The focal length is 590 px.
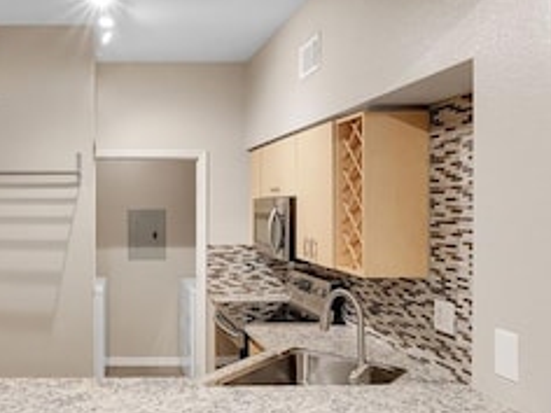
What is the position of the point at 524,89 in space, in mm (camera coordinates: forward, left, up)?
(1760, -585, 295)

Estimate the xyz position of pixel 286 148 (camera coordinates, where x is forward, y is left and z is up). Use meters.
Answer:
(3.70, -0.01, 0.35)

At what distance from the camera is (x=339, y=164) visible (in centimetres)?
296

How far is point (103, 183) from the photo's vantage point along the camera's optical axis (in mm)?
6080

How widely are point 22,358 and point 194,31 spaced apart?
2.45 meters

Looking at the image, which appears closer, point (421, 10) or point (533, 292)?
point (533, 292)

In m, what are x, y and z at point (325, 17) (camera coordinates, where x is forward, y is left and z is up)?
(3.17, -0.20, 0.95)

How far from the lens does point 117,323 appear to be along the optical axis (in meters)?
6.03

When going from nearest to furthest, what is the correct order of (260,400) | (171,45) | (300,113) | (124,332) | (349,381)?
1. (260,400)
2. (349,381)
3. (300,113)
4. (171,45)
5. (124,332)

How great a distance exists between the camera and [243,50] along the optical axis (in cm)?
446

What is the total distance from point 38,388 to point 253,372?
1362 millimetres

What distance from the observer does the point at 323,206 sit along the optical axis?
3.05 meters

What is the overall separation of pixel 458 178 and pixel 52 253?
2373mm

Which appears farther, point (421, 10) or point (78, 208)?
point (78, 208)

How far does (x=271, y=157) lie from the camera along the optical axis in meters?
4.03

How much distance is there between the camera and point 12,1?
3037 mm

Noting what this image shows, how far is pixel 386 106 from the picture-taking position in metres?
2.81

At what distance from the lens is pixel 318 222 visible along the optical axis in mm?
3107

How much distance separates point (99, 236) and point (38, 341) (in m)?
2.57

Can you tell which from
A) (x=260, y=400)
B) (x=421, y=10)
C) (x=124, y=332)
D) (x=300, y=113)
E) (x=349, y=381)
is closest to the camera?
(x=260, y=400)

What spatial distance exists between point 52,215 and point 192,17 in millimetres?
1536

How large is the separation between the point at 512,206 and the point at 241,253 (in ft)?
10.5

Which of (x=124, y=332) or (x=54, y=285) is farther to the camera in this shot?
(x=124, y=332)
